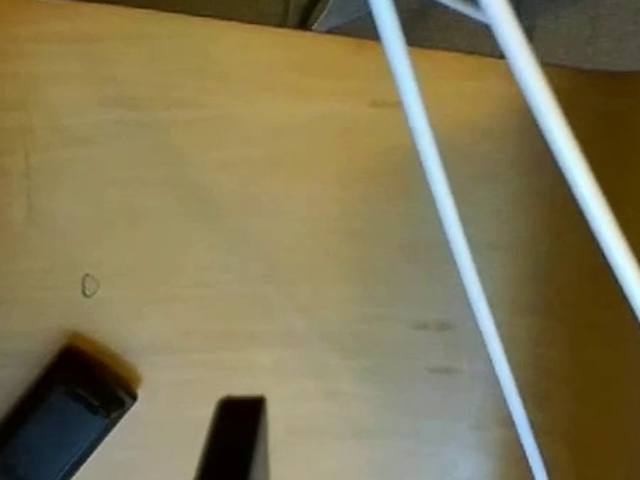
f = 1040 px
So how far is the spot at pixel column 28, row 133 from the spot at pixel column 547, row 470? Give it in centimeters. Close to 34.3cm.
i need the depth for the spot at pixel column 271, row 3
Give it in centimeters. I'd say 92.2cm.
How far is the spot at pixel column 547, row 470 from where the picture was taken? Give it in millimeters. 573mm.
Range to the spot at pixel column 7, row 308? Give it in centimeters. Somewhere near 60.6cm.
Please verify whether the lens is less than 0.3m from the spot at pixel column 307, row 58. Nope
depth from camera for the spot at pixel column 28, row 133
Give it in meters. That's 0.577m.
